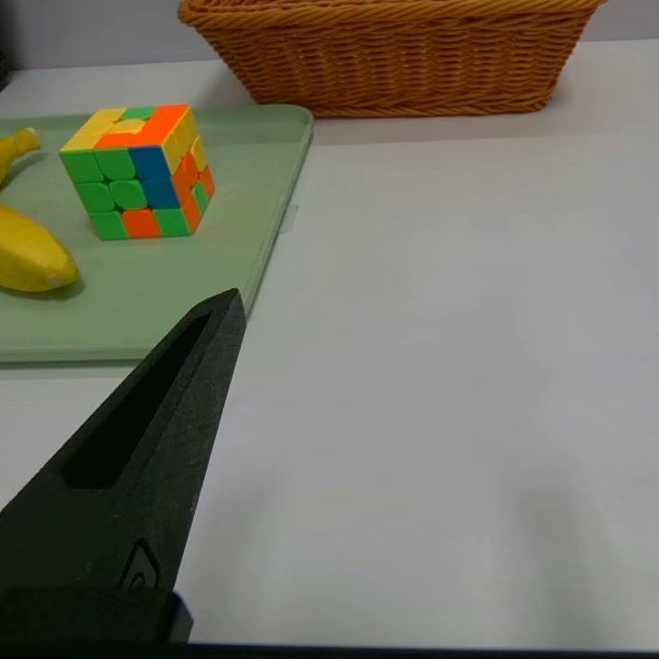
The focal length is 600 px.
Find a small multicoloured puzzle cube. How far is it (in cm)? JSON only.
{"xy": [134, 154], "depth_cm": 30.2}
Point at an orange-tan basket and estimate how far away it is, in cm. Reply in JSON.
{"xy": [350, 58], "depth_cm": 41.3}
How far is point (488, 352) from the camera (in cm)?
25.9
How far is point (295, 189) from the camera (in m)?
0.379
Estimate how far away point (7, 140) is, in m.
0.399
